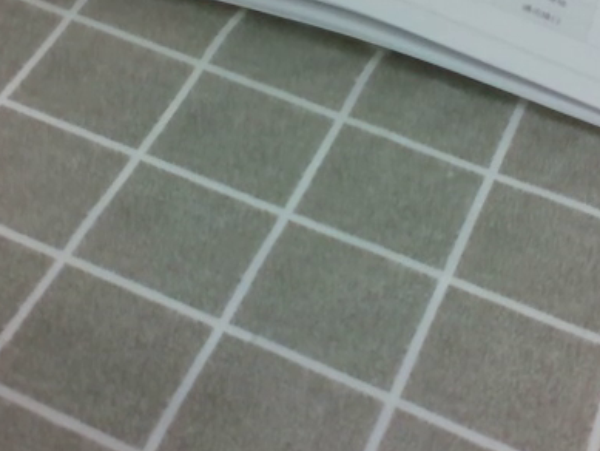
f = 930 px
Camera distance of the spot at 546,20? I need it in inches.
About 11.5 in from the camera.

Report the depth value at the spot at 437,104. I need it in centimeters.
That's 29.1 cm.

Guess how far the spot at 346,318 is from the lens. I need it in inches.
9.8 in.

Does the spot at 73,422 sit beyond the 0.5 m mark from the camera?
No

